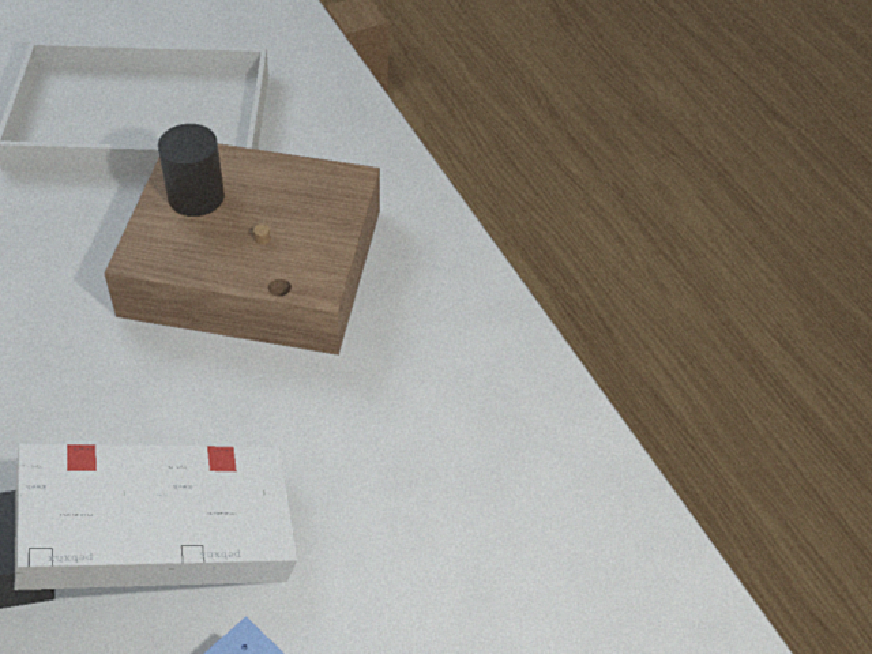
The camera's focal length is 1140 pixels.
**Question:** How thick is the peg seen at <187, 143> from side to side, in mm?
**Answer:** 53

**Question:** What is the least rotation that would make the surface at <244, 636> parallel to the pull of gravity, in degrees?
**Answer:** 90

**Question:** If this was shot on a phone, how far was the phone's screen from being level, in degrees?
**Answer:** 39

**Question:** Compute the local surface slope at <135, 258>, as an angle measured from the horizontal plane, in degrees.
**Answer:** 0

